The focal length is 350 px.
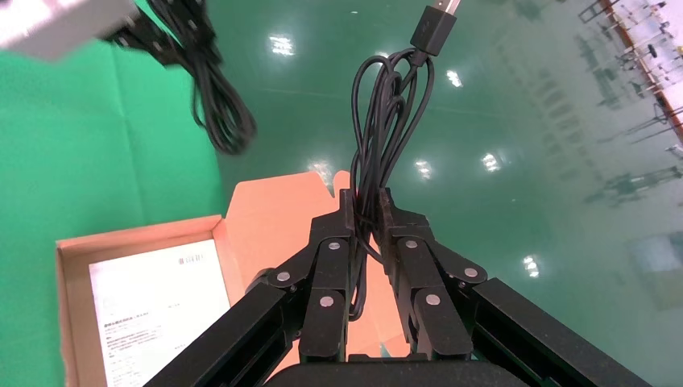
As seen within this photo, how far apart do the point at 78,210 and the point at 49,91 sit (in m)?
0.165

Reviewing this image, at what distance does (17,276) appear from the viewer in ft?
1.217

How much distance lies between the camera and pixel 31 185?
405mm

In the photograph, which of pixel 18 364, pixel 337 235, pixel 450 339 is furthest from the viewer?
pixel 18 364

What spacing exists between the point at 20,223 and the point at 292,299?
1.480ft

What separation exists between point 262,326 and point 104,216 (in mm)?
445

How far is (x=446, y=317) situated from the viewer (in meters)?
0.083

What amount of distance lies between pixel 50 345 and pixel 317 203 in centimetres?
35.3

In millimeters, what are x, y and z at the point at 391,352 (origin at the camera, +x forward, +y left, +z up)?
(521, -71, -231)

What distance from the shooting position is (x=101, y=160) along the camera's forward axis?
454 mm

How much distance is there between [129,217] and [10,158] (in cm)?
13.8

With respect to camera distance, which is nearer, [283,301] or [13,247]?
[283,301]

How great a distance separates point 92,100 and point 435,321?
558 mm

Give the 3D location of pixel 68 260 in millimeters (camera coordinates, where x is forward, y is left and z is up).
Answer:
(392, 311, -71)

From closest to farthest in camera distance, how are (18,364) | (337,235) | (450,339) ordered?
(450,339) → (337,235) → (18,364)

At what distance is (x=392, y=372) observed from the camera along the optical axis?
65 mm

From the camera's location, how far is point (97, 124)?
0.467 metres

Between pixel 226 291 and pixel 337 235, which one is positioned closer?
pixel 337 235

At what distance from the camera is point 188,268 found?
45.6 cm

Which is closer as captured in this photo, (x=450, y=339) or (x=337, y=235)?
(x=450, y=339)

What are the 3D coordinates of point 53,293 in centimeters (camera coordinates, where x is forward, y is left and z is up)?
(38.2, 31.9, -10.5)

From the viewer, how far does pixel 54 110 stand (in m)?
0.444

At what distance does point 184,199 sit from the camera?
19.48 inches
